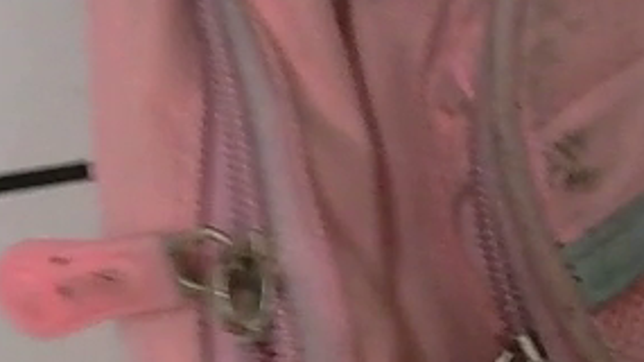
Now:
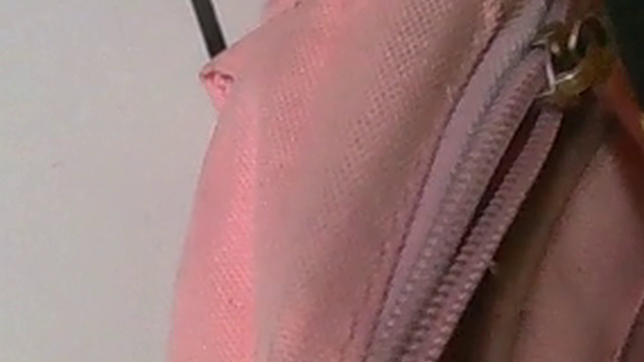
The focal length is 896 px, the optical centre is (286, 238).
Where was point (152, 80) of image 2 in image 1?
out of view
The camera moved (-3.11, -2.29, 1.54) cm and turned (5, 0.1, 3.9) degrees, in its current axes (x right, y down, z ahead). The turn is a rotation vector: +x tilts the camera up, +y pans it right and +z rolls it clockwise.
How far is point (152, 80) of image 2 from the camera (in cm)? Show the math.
Same point in image 1: out of view, so can't triangulate
Estimated depth ≈ 16.5 cm
